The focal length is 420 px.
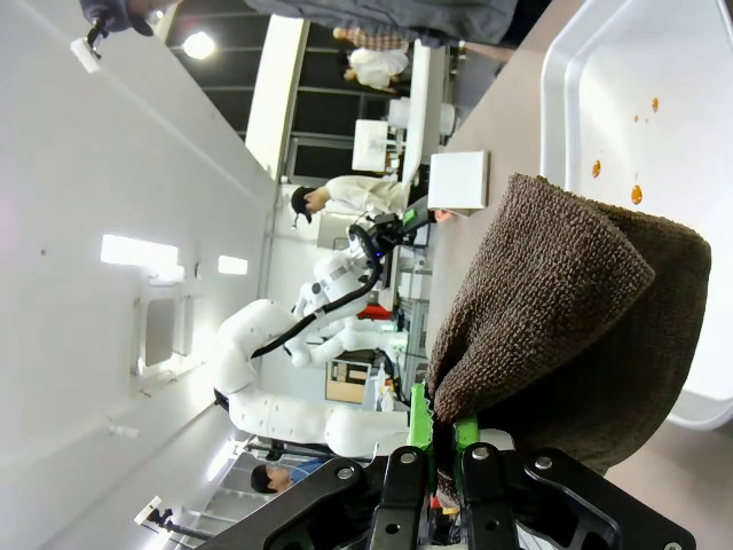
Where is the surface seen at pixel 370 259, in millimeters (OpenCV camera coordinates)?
(27, -74, 1104)

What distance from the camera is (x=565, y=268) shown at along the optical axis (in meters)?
0.091

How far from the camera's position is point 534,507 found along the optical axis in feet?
0.287

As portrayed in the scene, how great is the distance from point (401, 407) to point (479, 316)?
2.412 metres

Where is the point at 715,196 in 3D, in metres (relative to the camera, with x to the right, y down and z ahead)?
(0.218, -0.056, 0.185)

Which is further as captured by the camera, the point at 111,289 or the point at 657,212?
the point at 111,289

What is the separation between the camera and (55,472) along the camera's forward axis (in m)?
1.629

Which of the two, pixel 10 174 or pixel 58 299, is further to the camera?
pixel 58 299

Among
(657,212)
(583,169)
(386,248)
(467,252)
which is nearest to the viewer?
(657,212)

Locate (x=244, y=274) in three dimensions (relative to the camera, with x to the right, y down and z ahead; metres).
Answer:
(-1.431, -0.160, 5.044)

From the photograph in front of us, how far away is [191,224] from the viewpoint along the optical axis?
339.3 centimetres

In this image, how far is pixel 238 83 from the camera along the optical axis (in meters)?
5.249

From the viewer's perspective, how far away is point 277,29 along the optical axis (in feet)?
17.710

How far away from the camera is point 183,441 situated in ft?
11.154

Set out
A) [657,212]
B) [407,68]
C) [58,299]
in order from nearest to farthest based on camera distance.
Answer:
[657,212] < [58,299] < [407,68]

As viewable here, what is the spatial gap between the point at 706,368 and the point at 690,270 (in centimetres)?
15.0

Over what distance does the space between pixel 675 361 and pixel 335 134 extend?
6239 millimetres

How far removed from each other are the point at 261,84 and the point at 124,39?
374.6 centimetres

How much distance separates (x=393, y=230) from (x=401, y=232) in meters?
0.021

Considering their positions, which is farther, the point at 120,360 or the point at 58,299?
the point at 120,360

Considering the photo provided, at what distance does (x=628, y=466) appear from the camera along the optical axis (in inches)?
9.67

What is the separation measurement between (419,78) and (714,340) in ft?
7.245

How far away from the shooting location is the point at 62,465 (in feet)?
5.578
